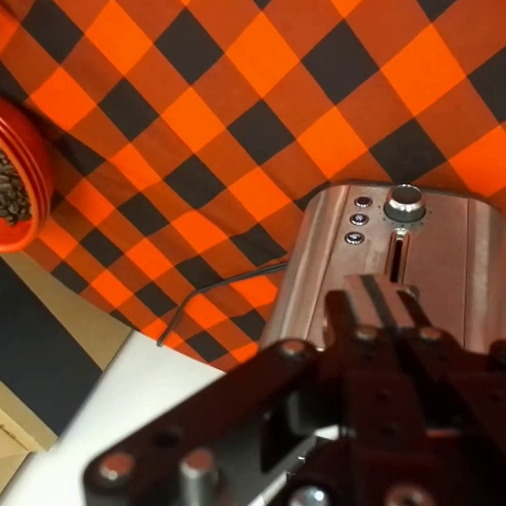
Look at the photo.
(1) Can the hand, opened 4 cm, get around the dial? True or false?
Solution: True
